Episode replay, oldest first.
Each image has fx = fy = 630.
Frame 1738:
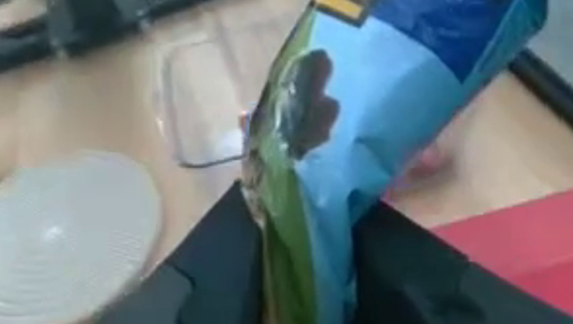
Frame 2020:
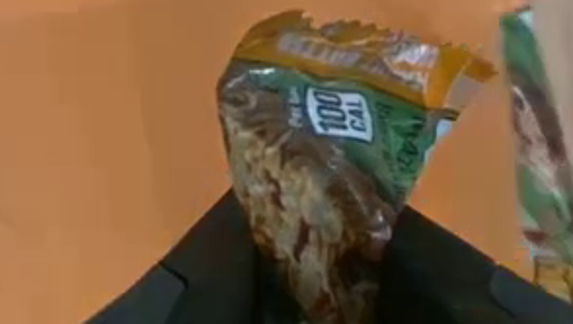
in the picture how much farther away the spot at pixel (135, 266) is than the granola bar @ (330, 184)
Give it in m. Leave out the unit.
0.138
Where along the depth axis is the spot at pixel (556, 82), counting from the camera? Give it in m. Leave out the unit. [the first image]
0.553
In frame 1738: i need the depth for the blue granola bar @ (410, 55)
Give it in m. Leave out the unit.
0.089
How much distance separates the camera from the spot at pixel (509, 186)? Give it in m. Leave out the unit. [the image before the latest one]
0.510
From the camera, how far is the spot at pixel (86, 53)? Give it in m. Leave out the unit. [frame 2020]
0.208
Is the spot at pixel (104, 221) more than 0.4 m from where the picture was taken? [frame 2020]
no
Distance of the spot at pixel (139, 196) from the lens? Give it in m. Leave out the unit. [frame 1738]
0.553
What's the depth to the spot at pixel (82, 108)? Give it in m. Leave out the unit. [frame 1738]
0.661
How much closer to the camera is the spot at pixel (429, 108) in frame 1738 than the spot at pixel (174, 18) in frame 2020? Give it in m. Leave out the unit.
0.116
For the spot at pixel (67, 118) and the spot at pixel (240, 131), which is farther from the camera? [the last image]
spot at pixel (67, 118)
